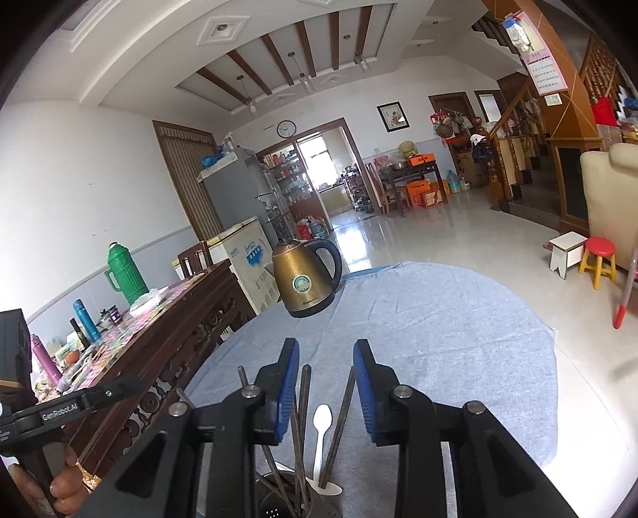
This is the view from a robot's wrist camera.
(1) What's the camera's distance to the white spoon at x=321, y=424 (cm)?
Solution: About 36.3 centimetres
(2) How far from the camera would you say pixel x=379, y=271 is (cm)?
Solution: About 79.2 centimetres
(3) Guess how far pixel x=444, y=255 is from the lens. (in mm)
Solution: About 2137 millimetres
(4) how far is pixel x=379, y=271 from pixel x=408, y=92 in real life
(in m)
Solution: About 4.865 metres
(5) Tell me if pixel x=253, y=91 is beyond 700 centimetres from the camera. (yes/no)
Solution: No
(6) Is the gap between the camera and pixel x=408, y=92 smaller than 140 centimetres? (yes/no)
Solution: No
